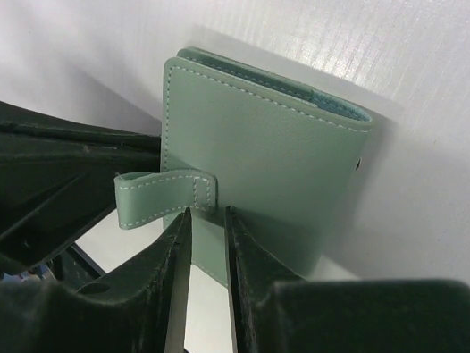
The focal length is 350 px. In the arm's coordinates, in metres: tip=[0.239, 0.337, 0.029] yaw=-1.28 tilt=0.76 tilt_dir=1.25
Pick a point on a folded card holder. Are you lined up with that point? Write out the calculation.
Folded card holder: at (256, 154)
Spot straight below the gripper: (213, 216)
Gap right in the picture: about 0.021 m
Gap up in the picture: about 0.034 m
Picture right, in the arm's axes = (cos(yaw), sin(yaw)) = (cos(-1.28), sin(-1.28)) = (0.287, -0.958)
Picture up, in the arm's axes = (-sin(yaw), cos(yaw)) = (0.958, 0.287)
Move = gap right * picture right + gap up * picture up = 0.021 * (0.287, -0.958) + 0.034 * (0.958, 0.287) = (0.039, -0.010) m
New position = tip + move = (0.239, 0.337) + (0.039, -0.010) = (0.278, 0.327) m
Distance to move = sqrt(0.039^2 + (-0.010)^2) = 0.040 m
Lined up (within 0.02 m)? 0.040 >= 0.02, so no
